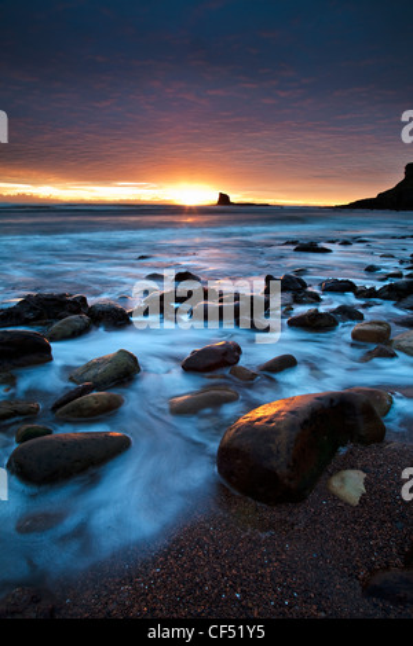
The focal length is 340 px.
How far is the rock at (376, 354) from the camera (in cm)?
342.8
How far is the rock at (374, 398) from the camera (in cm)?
246.7
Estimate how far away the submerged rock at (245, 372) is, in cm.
308.6
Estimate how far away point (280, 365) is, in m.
3.268
